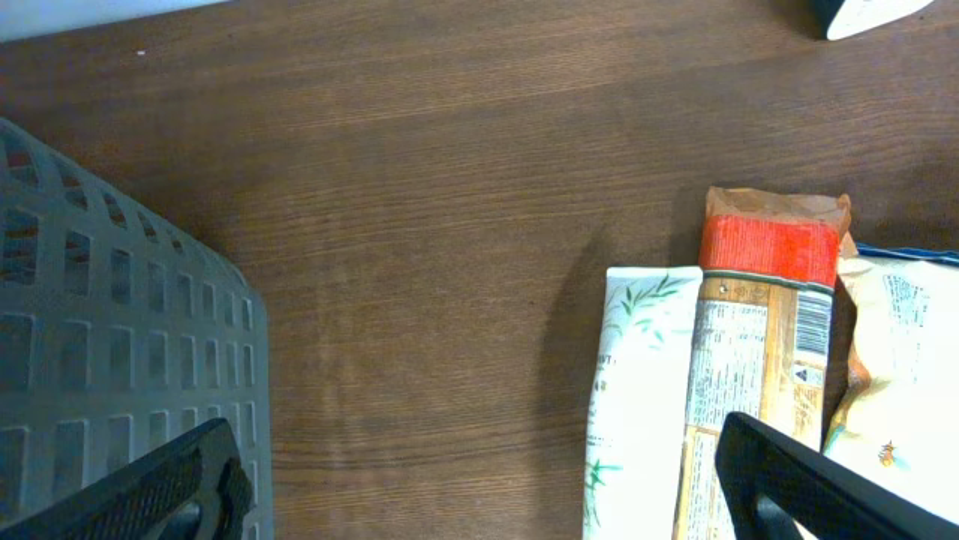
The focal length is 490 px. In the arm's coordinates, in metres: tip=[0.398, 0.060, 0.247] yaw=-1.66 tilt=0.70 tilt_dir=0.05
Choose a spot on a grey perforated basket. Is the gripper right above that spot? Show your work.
Grey perforated basket: at (135, 314)
Where the gripper would land: (522, 404)
Offset right in the picture ≈ -0.167 m
Offset up in the picture ≈ 0.041 m
Picture right, in the arm's axes = (cos(yaw), sin(yaw)) = (cos(-1.66), sin(-1.66)) = (-0.089, -0.996)
Picture up, in the arm's axes = (-sin(yaw), cos(yaw)) = (0.996, -0.089)
Move = offset right × picture right + offset up × picture up = -0.167 × (-0.089, -0.996) + 0.041 × (0.996, -0.089) = (0.056, 0.163) m
Target = tip + move = (0.398, 0.060) + (0.056, 0.163) = (0.454, 0.223) m
Distance to move = √(0.056² + 0.163²) = 0.172 m
Lined up (within 0.02 m)? 0.172 ≥ 0.02, so no
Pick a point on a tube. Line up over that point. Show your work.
Tube: at (637, 402)
Where the gripper would land: (522, 404)
Offset right in the picture ≈ 0.072 m
Offset up in the picture ≈ 0.002 m
Picture right, in the arm's axes = (cos(yaw), sin(yaw)) = (cos(-1.66), sin(-1.66)) = (-0.089, -0.996)
Picture up, in the arm's axes = (-sin(yaw), cos(yaw)) = (0.996, -0.089)
Move = offset right × picture right + offset up × picture up = 0.072 × (-0.089, -0.996) + 0.002 × (0.996, -0.089) = (-0.004, -0.072) m
Target = tip + move = (0.398, 0.060) + (-0.004, -0.072) = (0.394, -0.012) m
Distance to move = √((-0.004)² + (-0.072)²) = 0.072 m
Lined up to begin with (within 0.02 m)? 0.072 ≥ 0.02, so no
